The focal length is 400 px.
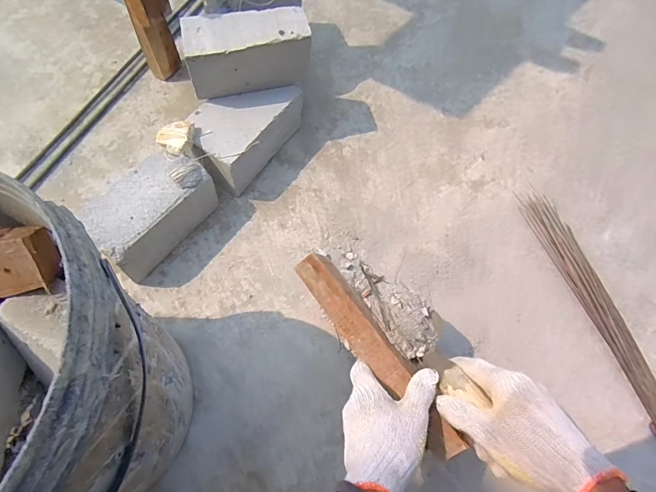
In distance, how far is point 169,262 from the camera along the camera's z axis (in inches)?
25.79

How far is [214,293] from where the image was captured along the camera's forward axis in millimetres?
638

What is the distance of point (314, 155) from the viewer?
0.767 metres

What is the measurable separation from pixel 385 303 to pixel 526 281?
298mm

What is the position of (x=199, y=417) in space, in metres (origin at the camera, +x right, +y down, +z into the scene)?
(-0.184, 0.246, 0.558)

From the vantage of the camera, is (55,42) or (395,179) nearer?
(395,179)

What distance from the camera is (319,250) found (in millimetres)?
686

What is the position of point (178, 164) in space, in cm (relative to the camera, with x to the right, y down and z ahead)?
(-22.8, -12.4, 58.9)

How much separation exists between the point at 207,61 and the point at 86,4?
574 millimetres

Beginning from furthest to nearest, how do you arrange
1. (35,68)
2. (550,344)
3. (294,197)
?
(35,68)
(294,197)
(550,344)

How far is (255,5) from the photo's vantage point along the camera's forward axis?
65.7 cm

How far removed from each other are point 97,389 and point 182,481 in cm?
35.5

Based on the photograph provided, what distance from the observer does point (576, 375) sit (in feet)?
2.035

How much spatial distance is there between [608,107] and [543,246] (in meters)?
0.368

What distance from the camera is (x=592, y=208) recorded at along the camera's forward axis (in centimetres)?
75.0

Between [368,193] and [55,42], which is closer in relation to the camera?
[368,193]

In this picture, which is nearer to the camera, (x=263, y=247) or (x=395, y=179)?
(x=263, y=247)

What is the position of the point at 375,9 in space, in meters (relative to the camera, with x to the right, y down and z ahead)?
(0.108, -0.552, 0.954)

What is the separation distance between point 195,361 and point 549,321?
54.1cm

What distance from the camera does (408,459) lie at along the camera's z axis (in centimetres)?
35.3

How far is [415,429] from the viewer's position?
377 mm

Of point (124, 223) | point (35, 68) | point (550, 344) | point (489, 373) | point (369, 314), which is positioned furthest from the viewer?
point (35, 68)

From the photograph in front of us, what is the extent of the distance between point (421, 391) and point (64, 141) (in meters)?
0.777
